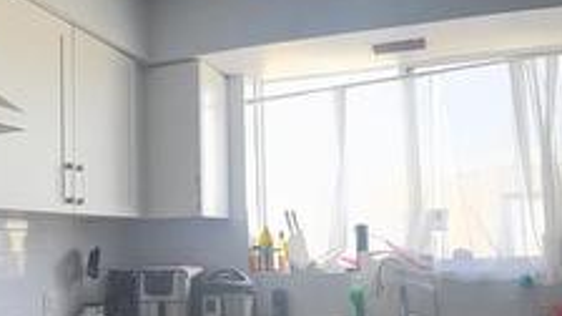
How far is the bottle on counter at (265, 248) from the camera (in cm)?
280.5
